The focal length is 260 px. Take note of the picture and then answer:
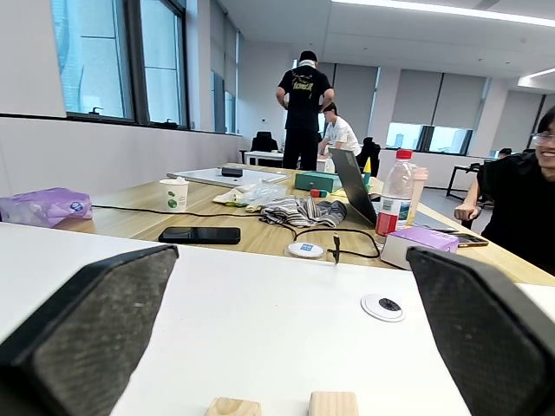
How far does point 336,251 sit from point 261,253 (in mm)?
142

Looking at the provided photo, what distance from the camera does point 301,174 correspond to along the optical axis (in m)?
1.184

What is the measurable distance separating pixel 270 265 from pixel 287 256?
0.071 m

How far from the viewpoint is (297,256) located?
1.621 ft

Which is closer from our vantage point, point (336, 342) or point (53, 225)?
point (336, 342)

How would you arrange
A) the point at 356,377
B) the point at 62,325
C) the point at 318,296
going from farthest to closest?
1. the point at 318,296
2. the point at 356,377
3. the point at 62,325

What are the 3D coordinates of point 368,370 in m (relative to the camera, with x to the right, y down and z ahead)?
(0.080, 0.139, 0.258)

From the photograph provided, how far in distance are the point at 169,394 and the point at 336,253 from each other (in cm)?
34.3

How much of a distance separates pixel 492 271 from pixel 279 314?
283mm

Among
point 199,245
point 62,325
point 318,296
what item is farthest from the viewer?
point 199,245

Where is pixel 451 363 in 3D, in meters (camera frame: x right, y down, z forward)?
(0.045, 0.037, 0.072)

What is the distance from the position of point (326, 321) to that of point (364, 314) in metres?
0.057

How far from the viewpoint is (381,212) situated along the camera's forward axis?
607 mm

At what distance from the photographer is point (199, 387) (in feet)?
0.731

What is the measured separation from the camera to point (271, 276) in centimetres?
40.3

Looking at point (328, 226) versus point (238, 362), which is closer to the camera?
point (238, 362)

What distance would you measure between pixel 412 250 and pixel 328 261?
1.331 ft

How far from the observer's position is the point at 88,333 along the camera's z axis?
5.4 cm

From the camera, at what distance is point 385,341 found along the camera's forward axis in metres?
0.297

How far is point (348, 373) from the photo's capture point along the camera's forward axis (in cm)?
25.3

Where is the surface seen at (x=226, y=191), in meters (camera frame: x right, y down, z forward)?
(-0.217, -0.134, 0.952)

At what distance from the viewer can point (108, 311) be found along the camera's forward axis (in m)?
0.060

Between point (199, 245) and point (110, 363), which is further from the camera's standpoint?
point (199, 245)
